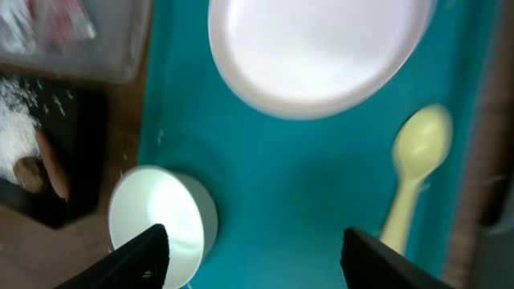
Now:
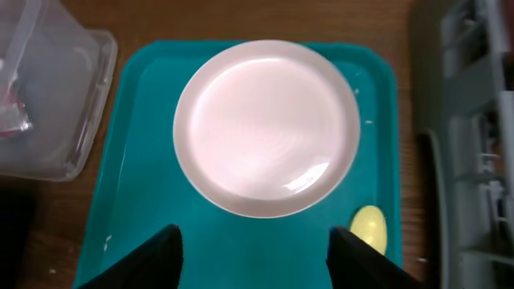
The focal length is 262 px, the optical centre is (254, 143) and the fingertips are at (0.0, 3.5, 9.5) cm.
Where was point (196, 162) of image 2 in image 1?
[236, 62]
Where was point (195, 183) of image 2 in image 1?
[233, 84]
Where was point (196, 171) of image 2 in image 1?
[235, 71]
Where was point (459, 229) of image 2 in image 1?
out of view
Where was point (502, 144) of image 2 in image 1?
out of view
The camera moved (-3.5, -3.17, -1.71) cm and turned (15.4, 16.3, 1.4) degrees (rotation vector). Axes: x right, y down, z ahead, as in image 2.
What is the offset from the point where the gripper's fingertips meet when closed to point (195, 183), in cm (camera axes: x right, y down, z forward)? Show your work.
Match in image 1: (233, 84)
Lens distortion: small
With the camera's turn undone = (233, 84) rotated by (-15.4, -16.3, -1.4) degrees = (154, 156)
Shift in x = 154 - 195 = -41 px
Pixels from centre = 154 - 254 = -100 px
Depth = (focal length * move right - pixels from centre * move ahead) / shift = (262 * (-3.5) - (-100) * (-1.71)) / (-41) = (-917 - 171) / (-41) = -1088 / (-41) = 26.5 cm
Right of the camera = (x - centre x) * depth / focal length = (195 - 254) * 26.5 / 262 = -6.0 cm
Down from the camera = (y - centre y) * depth / focal length = (183 - 143) * 26.5 / 262 = 4.0 cm
Offset = (right, down, depth) - fingertips = (-6.0, 4.0, 26.5) - (0.0, 3.5, 9.5) = (-6.0, 0.5, 17.0) cm
Between the fingers? no
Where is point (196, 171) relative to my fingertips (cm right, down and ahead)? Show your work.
Match in image 1: (235, 71)
Lens distortion: small
With the camera's turn undone = (235, 71) rotated by (-15.4, -16.3, -1.4) degrees = (157, 143)
Shift in x = 157 - 196 = -39 px
Pixels from centre = 157 - 254 = -97 px
Depth = (focal length * move right - pixels from centre * move ahead) / shift = (262 * (-3.5) - (-97) * (-1.71)) / (-39) = (-917 - 165.87) / (-39) = -1082.87 / (-39) = 27.8 cm
Right of the camera = (x - centre x) * depth / focal length = (196 - 254) * 27.8 / 262 = -6.2 cm
Down from the camera = (y - centre y) * depth / focal length = (171 - 143) * 27.8 / 262 = 3.0 cm
Offset = (right, down, depth) - fingertips = (-6.2, 3.0, 27.8) - (0.0, 3.5, 9.5) = (-6.2, -0.5, 18.3) cm
Between the fingers? no
